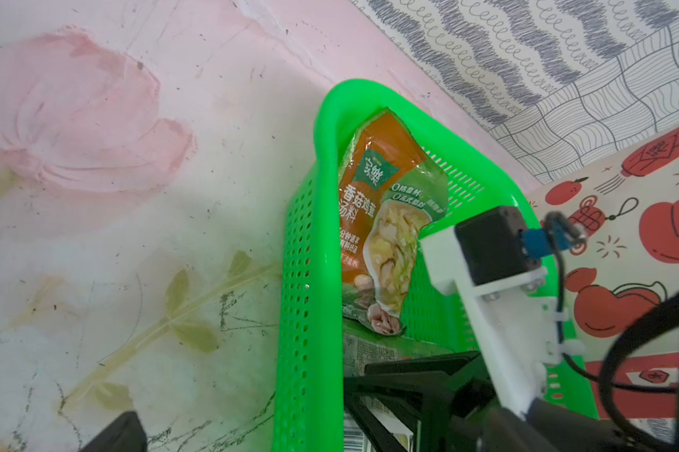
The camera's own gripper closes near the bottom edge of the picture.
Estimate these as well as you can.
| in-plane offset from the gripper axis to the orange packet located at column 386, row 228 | 0.058 metres to the right, 0.043 metres down. |
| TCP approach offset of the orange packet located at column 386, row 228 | 0.199 metres. |
